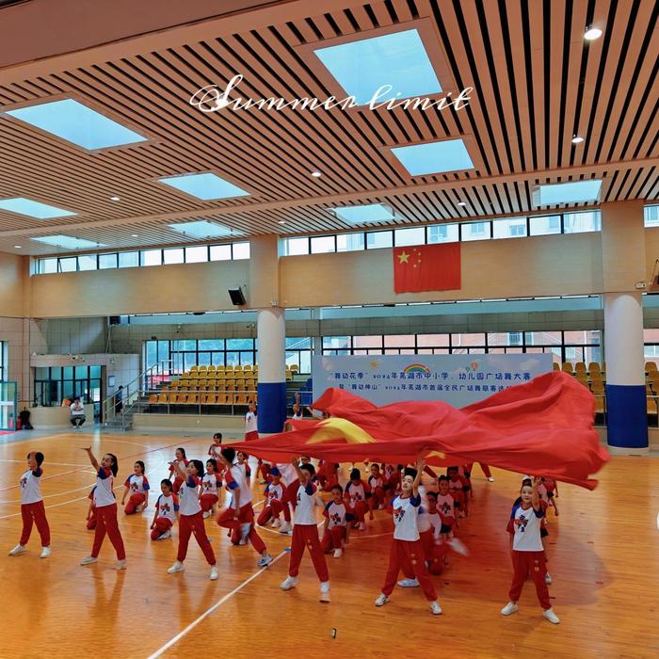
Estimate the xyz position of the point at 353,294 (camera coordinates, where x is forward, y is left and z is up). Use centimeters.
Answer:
(1936, -81, 119)

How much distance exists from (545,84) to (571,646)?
759 centimetres

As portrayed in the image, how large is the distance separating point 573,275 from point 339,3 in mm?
13625

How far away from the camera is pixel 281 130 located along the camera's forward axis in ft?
33.7

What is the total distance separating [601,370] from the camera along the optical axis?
20.0m

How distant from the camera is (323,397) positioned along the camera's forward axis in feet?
40.8

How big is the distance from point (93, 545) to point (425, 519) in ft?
16.4

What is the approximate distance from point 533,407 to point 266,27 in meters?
6.73

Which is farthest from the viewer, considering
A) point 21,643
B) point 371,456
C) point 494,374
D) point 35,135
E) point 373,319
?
point 373,319

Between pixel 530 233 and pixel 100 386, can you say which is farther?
pixel 100 386

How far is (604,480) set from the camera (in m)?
13.3

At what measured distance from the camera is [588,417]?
8.54 meters

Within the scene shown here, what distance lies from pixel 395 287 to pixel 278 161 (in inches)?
309

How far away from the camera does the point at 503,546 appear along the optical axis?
8.91 meters

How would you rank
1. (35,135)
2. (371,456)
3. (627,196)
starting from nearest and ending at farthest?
1. (371,456)
2. (35,135)
3. (627,196)

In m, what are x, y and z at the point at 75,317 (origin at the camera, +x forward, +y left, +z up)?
(24.80, 10.93, 0.51)

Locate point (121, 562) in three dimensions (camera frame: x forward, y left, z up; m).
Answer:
(8.20, 2.96, -3.32)

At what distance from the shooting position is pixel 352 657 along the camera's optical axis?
555 centimetres

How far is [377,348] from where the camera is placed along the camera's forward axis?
2342 cm

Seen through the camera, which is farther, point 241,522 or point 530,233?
point 530,233

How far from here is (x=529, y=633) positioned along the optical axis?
19.8 feet

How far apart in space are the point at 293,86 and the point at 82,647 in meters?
7.66

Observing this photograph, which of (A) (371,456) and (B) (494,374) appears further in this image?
(B) (494,374)
